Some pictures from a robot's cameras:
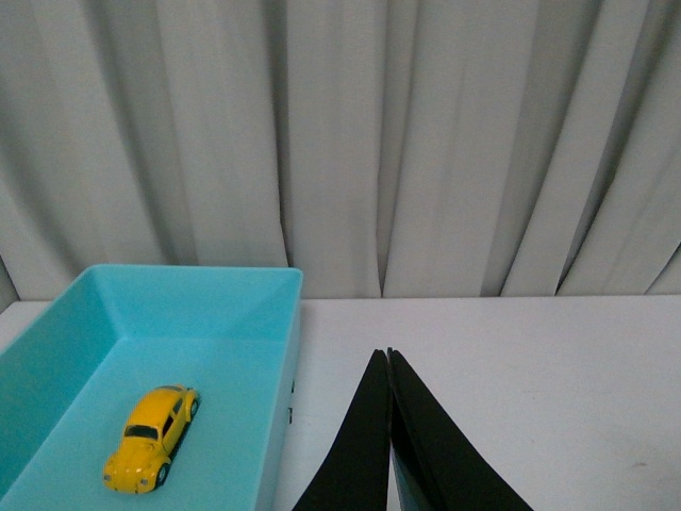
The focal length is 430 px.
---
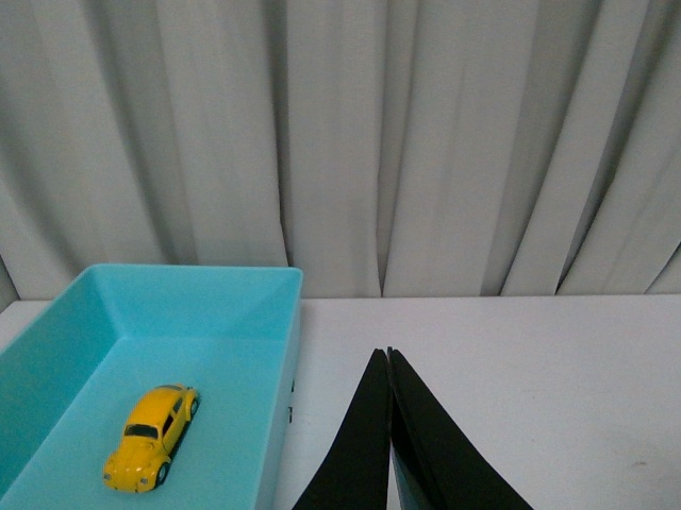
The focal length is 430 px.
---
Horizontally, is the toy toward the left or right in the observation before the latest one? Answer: left
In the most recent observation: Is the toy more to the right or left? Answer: left
